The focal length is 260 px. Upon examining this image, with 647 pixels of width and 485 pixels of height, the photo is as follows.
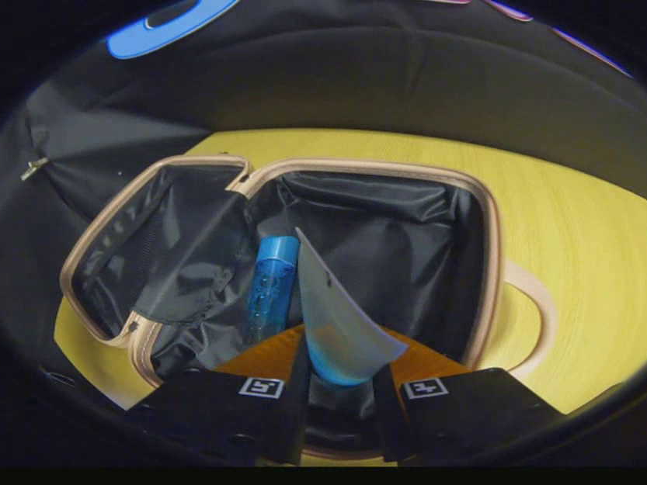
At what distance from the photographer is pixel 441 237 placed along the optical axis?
20.4 cm

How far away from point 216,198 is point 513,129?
0.376 m

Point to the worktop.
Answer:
(600, 261)

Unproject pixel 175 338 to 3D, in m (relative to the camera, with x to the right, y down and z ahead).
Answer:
(-0.131, 0.097, 0.174)

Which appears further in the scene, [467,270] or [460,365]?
[467,270]

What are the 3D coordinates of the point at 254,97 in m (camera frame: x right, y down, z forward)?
(-0.108, -0.247, 0.302)

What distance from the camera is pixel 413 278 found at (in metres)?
0.195

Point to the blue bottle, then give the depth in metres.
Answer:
(269, 284), 0.196 metres

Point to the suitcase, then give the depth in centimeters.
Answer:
(495, 261), 12.9 centimeters

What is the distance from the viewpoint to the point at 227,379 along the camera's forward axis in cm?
7.0

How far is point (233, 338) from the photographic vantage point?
0.188 m

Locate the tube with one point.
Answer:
[335,323]

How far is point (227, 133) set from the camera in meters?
0.397

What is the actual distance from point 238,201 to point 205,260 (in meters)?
0.063

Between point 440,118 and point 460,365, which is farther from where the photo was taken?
point 440,118

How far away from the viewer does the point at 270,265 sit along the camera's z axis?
20.2 cm

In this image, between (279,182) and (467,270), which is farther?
(279,182)

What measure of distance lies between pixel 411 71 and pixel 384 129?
0.419 feet

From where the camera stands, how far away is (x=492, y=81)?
171 millimetres

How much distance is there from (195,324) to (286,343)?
0.126 metres

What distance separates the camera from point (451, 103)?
0.233 meters
